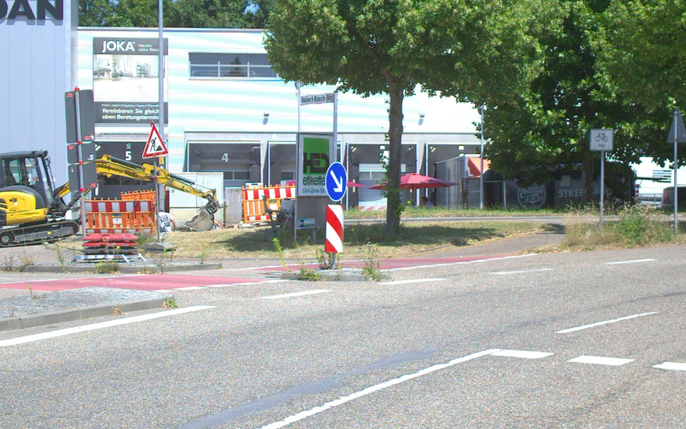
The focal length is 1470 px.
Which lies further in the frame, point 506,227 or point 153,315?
point 506,227

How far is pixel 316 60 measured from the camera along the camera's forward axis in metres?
31.1

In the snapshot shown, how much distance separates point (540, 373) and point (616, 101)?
32645mm

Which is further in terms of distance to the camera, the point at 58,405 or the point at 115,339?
the point at 115,339

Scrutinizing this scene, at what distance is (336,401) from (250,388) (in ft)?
2.77

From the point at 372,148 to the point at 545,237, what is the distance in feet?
119

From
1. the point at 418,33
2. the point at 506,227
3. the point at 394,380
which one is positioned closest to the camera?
the point at 394,380

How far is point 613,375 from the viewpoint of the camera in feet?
40.7

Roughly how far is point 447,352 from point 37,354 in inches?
149

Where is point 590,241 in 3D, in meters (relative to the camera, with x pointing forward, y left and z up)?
(30.19, -5.08, -0.55)

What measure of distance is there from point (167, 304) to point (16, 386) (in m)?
5.95

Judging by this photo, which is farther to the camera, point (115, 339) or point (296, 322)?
point (296, 322)

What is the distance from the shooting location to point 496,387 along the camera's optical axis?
1151 centimetres

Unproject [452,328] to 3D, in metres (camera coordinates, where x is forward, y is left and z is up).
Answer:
(15.62, -1.17, -1.20)

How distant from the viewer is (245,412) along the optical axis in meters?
10.0

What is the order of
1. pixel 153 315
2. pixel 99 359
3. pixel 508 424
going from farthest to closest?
pixel 153 315 → pixel 99 359 → pixel 508 424

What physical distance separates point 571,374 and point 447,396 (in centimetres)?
181

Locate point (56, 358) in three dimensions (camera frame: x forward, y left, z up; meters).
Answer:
(12.60, 2.47, -1.24)

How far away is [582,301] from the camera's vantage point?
1891 centimetres

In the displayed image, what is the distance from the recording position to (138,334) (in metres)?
14.5

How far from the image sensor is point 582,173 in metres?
48.2

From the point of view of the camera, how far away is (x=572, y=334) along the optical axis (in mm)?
15378

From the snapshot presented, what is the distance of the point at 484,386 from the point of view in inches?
451
